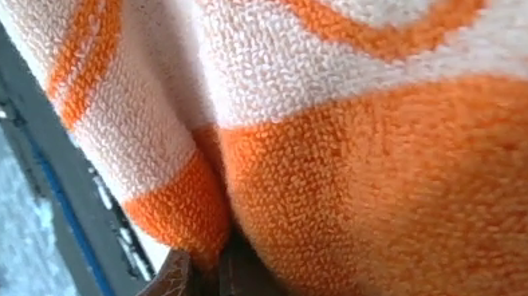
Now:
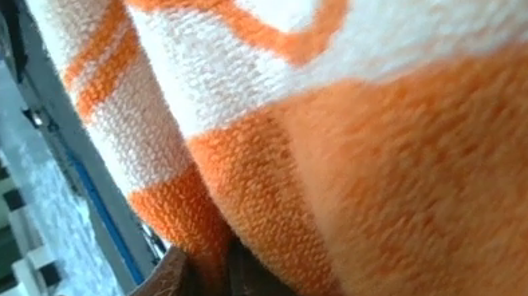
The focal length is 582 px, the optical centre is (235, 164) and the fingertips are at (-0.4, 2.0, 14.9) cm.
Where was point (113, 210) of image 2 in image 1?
[82, 214]
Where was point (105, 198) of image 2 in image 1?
[74, 201]
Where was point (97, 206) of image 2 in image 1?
[64, 209]
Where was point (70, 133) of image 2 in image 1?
[39, 129]
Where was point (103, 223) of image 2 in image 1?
[70, 227]
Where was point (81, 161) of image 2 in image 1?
[48, 159]
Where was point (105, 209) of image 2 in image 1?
[72, 212]
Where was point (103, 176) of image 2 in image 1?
[78, 176]
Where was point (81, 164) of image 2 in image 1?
[48, 162]
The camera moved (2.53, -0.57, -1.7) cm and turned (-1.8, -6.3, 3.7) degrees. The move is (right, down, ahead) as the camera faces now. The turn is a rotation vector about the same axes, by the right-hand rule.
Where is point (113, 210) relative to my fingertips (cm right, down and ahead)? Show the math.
Match in image 1: (82, 214)
Lens distortion: small
With the camera's turn undone = (82, 214) rotated by (1.8, 6.3, -3.7) degrees = (152, 202)
Disparity in x = 152 - 113 = 39 px
Pixels from centre = 152 - 235 = -83 px
Depth = (focal length * move right - pixels from centre * move ahead) / disparity = (582 * 2.53 - (-83) * (-1.7)) / 39 = (1472.46 - 141.1) / 39 = 1331.36 / 39 = 34.1 cm
Right of the camera = (x - centre x) * depth / focal length = (113 - 235) * 34.1 / 582 = -7.1 cm
Down from the camera = (y - centre y) * depth / focal length = (210 - 164) * 34.1 / 582 = 2.7 cm
Offset = (right, down, depth) - fingertips = (-7.1, 2.7, 34.1) - (-0.4, 2.0, 14.9) = (-6.7, 0.7, 19.2) cm
Between the fingers? no
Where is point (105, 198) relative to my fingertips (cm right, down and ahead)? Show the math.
Match in image 1: (74, 201)
Lens distortion: small
With the camera's turn undone = (74, 201) rotated by (1.8, 6.3, -3.7) degrees = (143, 190)
Disparity in x = 143 - 105 = 38 px
Pixels from centre = 143 - 235 = -92 px
Depth = (focal length * move right - pixels from centre * move ahead) / disparity = (582 * 2.53 - (-92) * (-1.7)) / 38 = (1472.46 - 156.4) / 38 = 1316.06 / 38 = 34.6 cm
Right of the camera = (x - centre x) * depth / focal length = (105 - 235) * 34.6 / 582 = -7.7 cm
Down from the camera = (y - centre y) * depth / focal length = (198 - 164) * 34.6 / 582 = 2.0 cm
Offset = (right, down, depth) - fingertips = (-7.7, 2.0, 34.6) - (-0.4, 2.0, 14.9) = (-7.3, 0.0, 19.7) cm
Between the fingers? no
